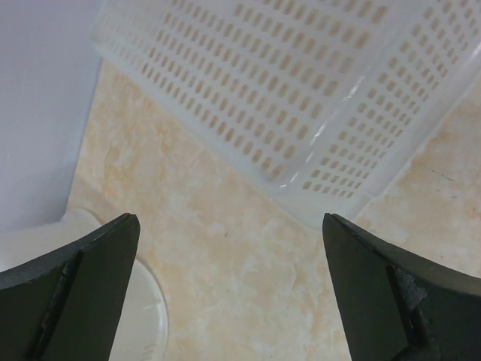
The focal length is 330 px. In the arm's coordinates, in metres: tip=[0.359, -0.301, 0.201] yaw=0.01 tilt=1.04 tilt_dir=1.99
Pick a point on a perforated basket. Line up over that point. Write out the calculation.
Perforated basket: pixel (313, 86)
Where the gripper would land: (341, 208)
Error right in the image ≈ 0.015 m, after correcting for the viewing angle (in raw pixels, the point is left of the landing spot)
Error up in the image ≈ 0.082 m
Image right, in the arm's axes = (cos(yaw), sin(yaw)) = (cos(0.01), sin(0.01)) = (1.000, 0.010)
Image up, in the arm's axes = (-sin(yaw), cos(yaw)) = (-0.010, 1.000)
Move = error right · image right + error up · image up = 0.015 · (1.000, 0.010) + 0.082 · (-0.010, 1.000) = (0.014, 0.082) m
Target = tip + move = (0.359, -0.301) + (0.014, 0.082) = (0.373, -0.219) m
Length of the move = √(0.014² + 0.082²) = 0.083 m
Lined up before the move (within 0.02 m)? 0.083 ≥ 0.02, so no
